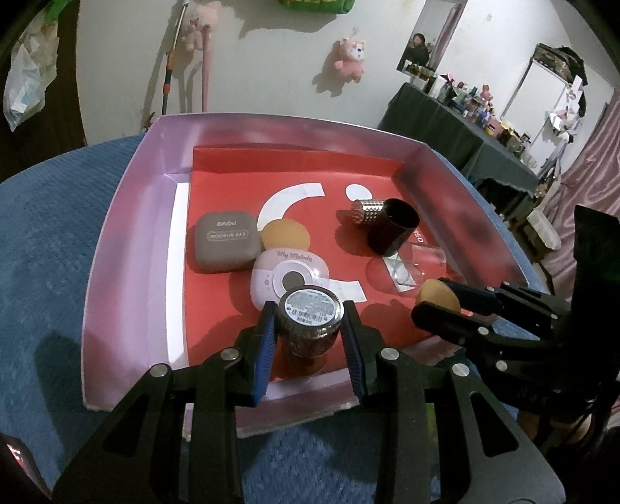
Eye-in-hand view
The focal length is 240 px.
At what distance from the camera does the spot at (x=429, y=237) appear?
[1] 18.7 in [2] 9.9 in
2

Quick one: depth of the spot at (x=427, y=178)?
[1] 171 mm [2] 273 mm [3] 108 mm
2

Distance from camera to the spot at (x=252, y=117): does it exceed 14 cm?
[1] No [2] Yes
2

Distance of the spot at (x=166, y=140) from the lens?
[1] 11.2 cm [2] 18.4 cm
2

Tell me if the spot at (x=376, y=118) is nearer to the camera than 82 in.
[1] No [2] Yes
2

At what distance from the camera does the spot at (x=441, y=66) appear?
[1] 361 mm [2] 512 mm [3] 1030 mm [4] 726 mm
3

